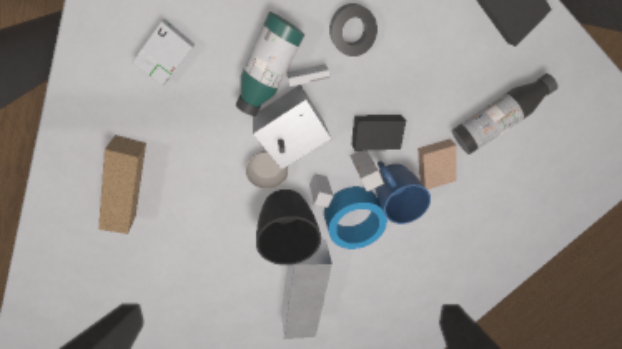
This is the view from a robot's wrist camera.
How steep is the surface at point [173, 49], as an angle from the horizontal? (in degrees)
0

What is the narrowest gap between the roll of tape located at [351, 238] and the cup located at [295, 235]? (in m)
0.024

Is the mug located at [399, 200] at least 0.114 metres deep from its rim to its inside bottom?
no

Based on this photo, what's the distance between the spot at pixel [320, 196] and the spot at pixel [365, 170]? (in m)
0.079

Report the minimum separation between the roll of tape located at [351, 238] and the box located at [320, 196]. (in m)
0.026

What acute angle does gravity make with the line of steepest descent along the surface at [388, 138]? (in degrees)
90

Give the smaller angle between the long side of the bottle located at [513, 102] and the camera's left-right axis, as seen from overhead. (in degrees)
37

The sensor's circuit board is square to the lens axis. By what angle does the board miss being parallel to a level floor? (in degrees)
32

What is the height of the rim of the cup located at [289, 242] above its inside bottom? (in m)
0.086

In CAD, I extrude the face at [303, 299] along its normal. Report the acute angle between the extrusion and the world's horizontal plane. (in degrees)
90

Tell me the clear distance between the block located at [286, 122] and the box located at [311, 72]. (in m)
0.009

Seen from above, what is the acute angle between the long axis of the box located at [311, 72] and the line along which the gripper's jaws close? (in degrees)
10

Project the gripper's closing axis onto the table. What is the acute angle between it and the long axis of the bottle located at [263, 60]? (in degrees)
59

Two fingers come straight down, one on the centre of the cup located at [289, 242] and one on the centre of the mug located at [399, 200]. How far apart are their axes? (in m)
0.193

